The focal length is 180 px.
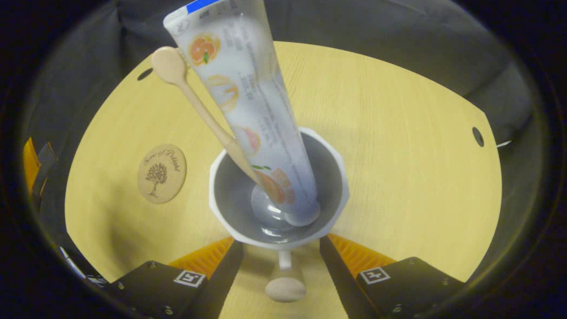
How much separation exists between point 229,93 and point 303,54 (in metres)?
0.323

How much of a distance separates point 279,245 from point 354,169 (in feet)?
0.498

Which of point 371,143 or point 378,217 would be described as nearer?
point 378,217

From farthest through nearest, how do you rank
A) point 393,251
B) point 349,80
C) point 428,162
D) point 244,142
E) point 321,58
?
point 321,58 > point 349,80 > point 428,162 > point 393,251 > point 244,142

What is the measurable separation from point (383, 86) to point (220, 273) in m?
0.366

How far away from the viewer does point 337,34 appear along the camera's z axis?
29.5cm

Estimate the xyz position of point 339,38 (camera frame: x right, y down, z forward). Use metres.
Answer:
(0.137, -0.330, 0.303)

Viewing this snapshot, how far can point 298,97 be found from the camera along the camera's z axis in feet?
0.806

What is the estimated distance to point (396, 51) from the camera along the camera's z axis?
0.872 ft

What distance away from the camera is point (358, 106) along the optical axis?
0.236m

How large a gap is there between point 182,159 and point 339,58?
0.361 m

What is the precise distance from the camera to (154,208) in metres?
0.184

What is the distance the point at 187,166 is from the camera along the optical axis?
0.208 meters

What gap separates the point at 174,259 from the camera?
15.6 cm

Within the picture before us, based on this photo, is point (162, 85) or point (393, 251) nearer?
point (393, 251)

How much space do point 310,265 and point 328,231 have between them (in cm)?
11.6

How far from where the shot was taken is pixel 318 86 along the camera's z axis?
254 mm

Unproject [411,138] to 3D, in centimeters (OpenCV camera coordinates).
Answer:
(19.6, -3.6, 21.1)

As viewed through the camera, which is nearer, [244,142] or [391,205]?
[244,142]

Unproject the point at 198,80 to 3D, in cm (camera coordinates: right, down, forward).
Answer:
(-16.4, -17.4, 27.5)

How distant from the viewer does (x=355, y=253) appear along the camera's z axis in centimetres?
9.9

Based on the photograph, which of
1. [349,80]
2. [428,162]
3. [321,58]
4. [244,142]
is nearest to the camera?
[244,142]

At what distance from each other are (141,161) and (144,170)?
0.024 metres
